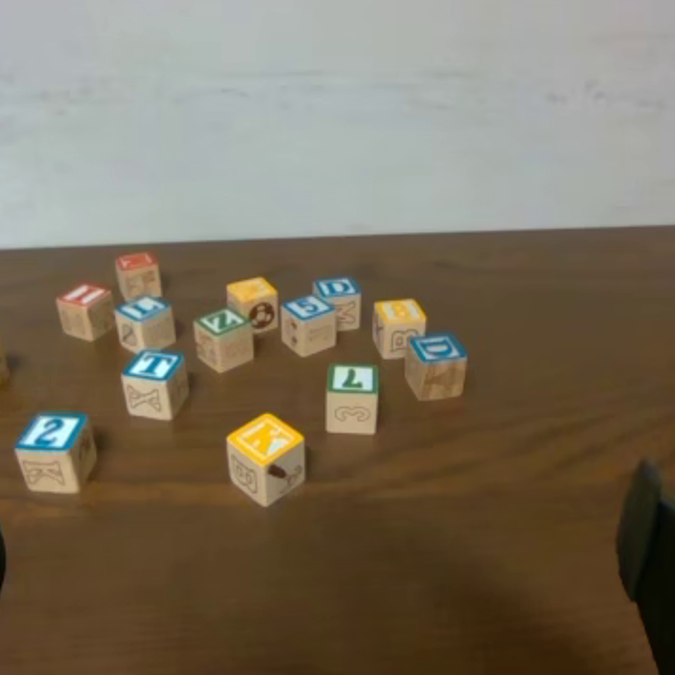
<question>If an object at the centre and the plain-sided cube near (57, 450) were listed from left to right, would the plain-sided cube near (57, 450) be listed before or after the centre object?
Options: before | after</question>
<answer>before</answer>
<question>As a shutter curtain closes across the frame starting from the right, which is hidden last, the plain yellow-faced cube near (267, 441) or the plain-sided cube near (57, 450)?
Options: the plain yellow-faced cube | the plain-sided cube</question>
<answer>the plain-sided cube</answer>
